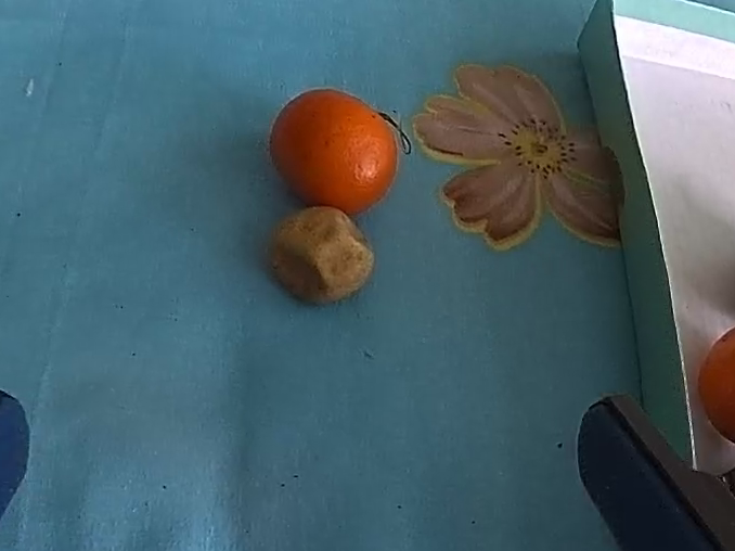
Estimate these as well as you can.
**So if the small tan fruit at (319, 256) were to go to where the tangerine at (331, 148) is, what's that move in the camera's left/right, up/down and forward/back?
A. right 3 mm, down 27 mm and forward 7 mm B. right 3 mm, up 27 mm and forward 7 mm**
B

**Is the small tan fruit at (319, 256) narrow enough for the fingers, given they open to 38 mm?
A. No B. Yes**
B

**Hey, can you tell me if the tangerine is narrower than 20 mm?
A. No B. Yes**
A

